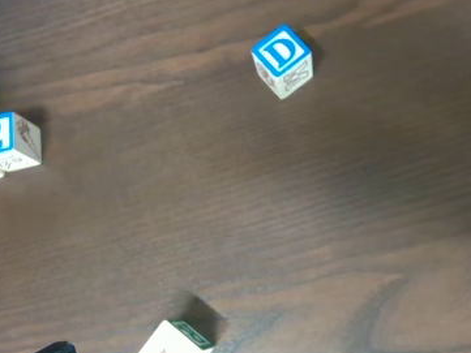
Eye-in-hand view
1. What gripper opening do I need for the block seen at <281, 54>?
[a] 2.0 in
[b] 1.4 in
b
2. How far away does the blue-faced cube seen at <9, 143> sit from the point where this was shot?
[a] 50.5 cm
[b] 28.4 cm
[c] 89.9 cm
b
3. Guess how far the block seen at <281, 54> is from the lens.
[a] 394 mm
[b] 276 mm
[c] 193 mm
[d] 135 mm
b
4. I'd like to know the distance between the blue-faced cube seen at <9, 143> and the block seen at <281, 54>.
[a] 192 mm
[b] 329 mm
a
